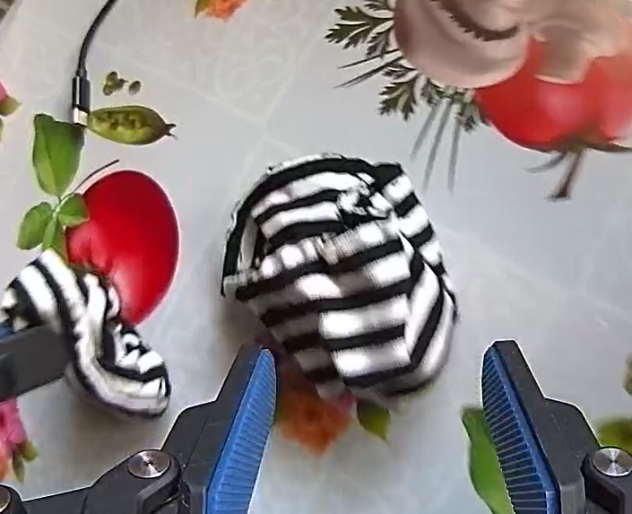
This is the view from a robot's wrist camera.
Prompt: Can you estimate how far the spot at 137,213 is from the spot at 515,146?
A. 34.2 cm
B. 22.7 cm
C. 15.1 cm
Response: C. 15.1 cm

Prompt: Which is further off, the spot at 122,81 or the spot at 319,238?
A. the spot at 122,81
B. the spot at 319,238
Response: A. the spot at 122,81

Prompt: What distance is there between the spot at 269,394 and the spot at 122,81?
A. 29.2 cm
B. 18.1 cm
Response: B. 18.1 cm

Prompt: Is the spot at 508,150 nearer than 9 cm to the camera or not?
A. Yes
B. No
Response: B. No

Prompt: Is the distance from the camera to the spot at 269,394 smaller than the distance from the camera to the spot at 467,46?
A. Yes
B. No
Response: A. Yes

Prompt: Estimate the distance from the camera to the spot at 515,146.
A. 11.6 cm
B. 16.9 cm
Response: B. 16.9 cm

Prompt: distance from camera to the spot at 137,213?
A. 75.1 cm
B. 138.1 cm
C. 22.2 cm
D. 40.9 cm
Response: C. 22.2 cm

